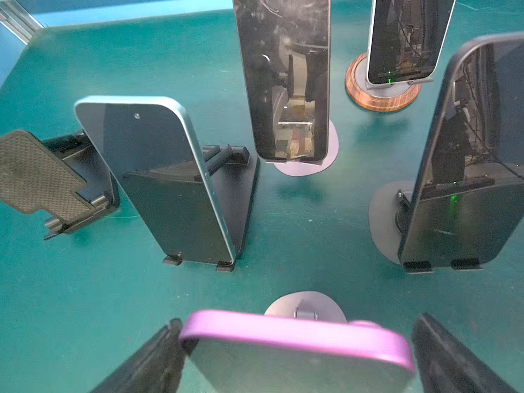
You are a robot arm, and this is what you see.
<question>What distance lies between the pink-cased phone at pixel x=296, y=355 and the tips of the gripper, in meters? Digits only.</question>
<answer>0.029</answer>
